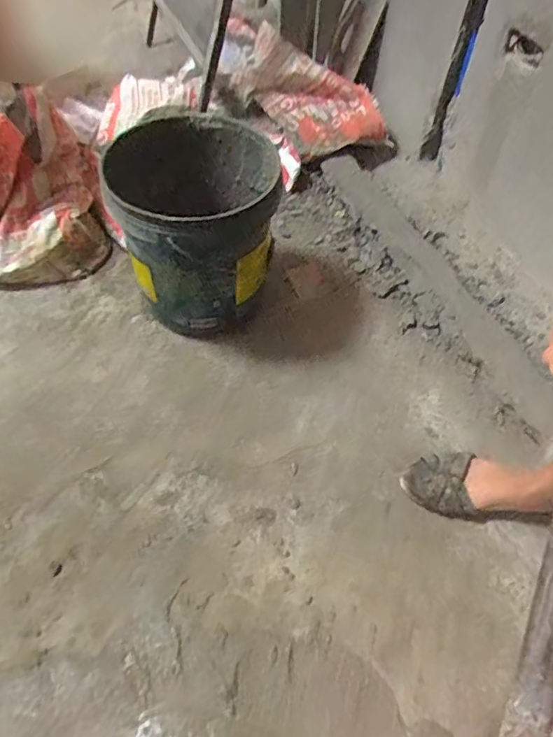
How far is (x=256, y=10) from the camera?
1702 mm

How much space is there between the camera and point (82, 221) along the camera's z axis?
1.136 meters

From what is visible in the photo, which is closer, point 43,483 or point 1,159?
point 43,483

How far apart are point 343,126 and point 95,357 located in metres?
0.857

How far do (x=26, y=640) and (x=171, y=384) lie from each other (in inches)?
18.51

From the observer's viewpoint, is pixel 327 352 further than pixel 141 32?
No

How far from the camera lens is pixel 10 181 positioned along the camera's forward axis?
1032 mm

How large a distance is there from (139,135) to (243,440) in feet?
1.814

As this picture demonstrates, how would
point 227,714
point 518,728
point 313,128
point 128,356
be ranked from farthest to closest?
point 313,128 → point 128,356 → point 227,714 → point 518,728

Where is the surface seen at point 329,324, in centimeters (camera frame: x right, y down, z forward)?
(11.0, -9.3, 111.7)

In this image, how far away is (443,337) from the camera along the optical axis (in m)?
1.099

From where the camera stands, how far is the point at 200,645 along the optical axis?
0.781 metres

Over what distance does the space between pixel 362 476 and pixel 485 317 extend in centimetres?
46.5

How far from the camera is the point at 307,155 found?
1349mm

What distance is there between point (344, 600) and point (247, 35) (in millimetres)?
1508

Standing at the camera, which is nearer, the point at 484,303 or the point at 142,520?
the point at 142,520

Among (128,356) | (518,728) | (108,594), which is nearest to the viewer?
(518,728)

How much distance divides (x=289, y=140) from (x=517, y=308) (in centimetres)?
67.6

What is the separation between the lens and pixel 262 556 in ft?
2.813

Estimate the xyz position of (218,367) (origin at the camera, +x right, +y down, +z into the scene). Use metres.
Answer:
(-0.115, -0.002, 1.053)

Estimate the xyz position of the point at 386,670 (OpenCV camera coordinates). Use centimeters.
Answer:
(15.9, 43.6, 77.5)

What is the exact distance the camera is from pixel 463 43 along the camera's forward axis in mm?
1159

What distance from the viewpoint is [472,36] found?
44.56 inches
